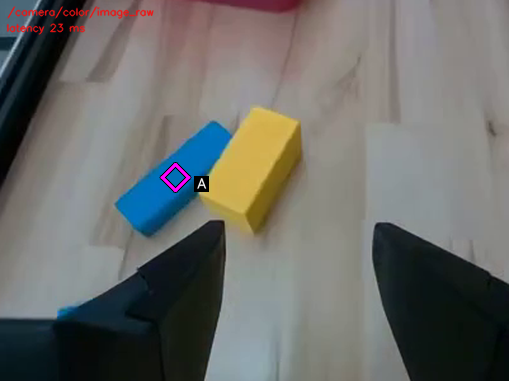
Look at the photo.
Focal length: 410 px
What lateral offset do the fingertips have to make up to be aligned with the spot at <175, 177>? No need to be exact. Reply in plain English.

Looks like 6 cm to the left.

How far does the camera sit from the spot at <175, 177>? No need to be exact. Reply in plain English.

It's 24 cm away.

